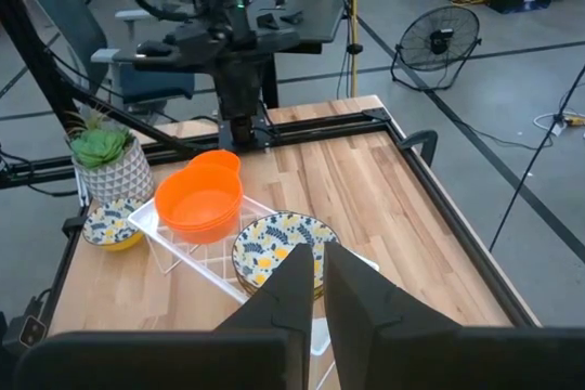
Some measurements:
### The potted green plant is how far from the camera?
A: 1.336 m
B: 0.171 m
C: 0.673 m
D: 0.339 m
C

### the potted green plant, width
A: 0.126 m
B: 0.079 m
A

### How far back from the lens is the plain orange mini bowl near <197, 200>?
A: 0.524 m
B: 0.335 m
A

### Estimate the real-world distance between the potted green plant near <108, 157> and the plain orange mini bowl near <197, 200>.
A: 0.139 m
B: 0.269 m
B

